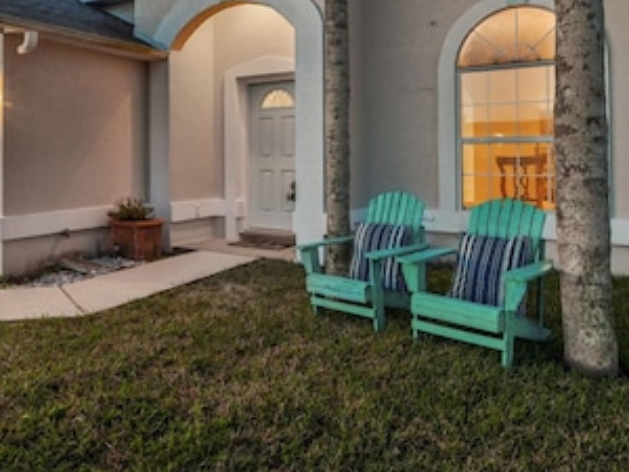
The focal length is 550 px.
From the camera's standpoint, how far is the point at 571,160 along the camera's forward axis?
3815 millimetres

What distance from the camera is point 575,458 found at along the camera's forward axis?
10.2ft

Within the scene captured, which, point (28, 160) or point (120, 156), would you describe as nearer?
point (28, 160)

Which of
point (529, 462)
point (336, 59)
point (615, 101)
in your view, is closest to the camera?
point (529, 462)

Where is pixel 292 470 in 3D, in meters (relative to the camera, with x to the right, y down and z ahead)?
(-0.14, 1.08, 2.80)

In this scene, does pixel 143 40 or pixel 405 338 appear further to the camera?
pixel 143 40

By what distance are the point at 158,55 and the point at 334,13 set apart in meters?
3.16

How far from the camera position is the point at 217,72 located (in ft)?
28.4

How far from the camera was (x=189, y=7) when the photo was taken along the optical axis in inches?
285

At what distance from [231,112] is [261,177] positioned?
3.86 ft

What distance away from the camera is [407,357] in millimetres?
4239

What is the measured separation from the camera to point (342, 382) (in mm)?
3791

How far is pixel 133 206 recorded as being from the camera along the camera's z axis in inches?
290

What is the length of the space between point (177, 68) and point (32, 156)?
2.61 meters

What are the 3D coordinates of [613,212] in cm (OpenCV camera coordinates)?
(319, -32, 677)

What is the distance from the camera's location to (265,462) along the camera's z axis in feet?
9.35

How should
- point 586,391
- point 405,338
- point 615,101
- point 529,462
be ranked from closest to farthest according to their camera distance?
point 529,462
point 586,391
point 405,338
point 615,101

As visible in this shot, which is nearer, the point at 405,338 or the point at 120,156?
the point at 405,338

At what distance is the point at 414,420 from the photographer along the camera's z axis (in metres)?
3.35

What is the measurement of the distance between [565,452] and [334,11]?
4193mm

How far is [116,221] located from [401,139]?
3930mm

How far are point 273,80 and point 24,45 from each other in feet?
13.0

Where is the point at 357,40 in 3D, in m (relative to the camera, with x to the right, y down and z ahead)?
(0.52, -2.55, 7.09)
